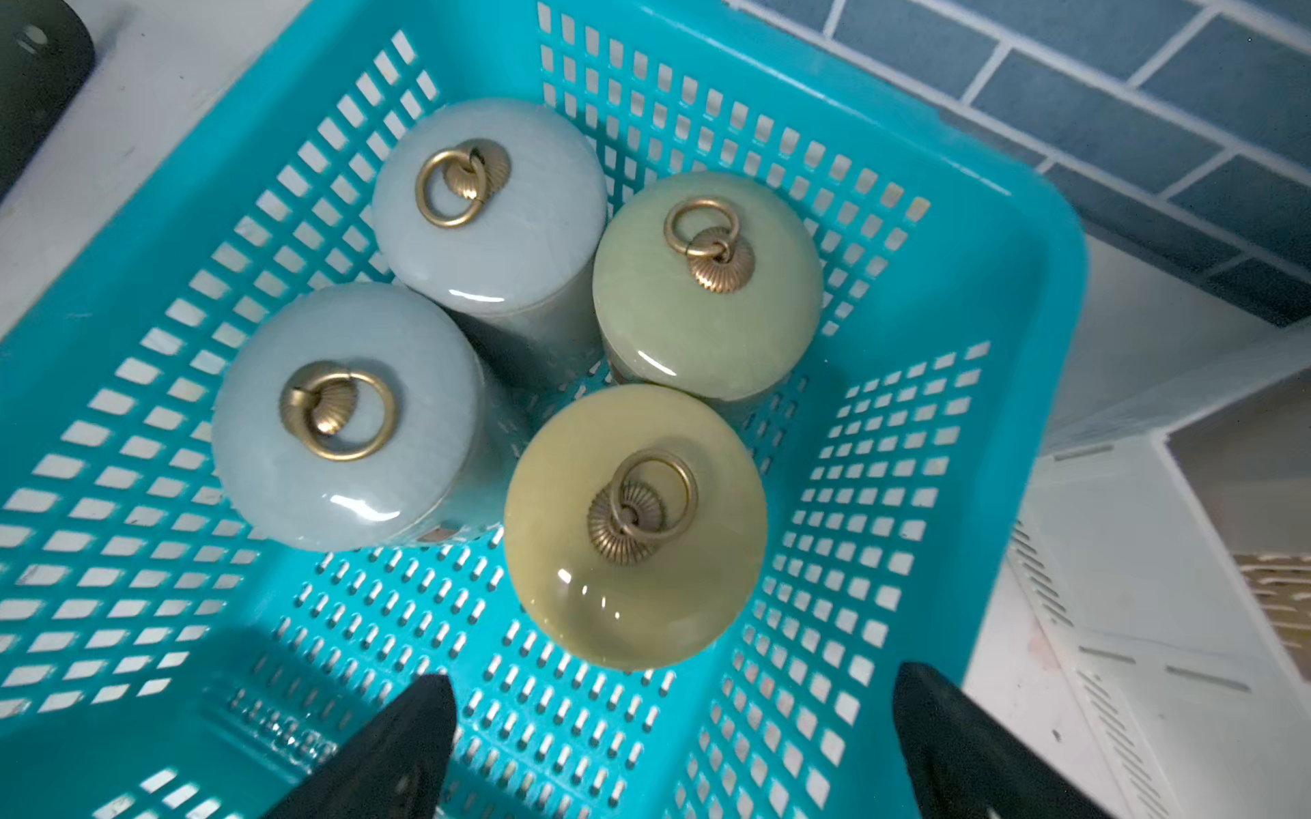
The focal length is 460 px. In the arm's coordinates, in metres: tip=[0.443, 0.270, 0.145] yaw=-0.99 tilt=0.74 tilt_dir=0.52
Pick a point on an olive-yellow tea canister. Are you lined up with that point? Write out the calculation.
Olive-yellow tea canister: pixel (631, 590)
Where the gripper would land, going straight down: (654, 649)
Offset right in the image ≈ -0.006 m
Offset up in the image ≈ 0.015 m
Image right, in the arm's axes = (cos(yaw), sin(yaw)) = (cos(-0.99), sin(-0.99)) = (0.549, -0.836)
Image up, in the arm's axes = (-sin(yaw), cos(yaw)) = (0.836, 0.549)
Move = offset right × image right + offset up × image up = -0.006 × (0.549, -0.836) + 0.015 × (0.836, 0.549) = (0.009, 0.013) m
Target = tip + move = (0.443, 0.270) + (0.009, 0.013) = (0.452, 0.283) m
Length of the move = √(0.009² + 0.013²) = 0.016 m
Lined up (within 0.02 m)? 0.016 < 0.02, so yes
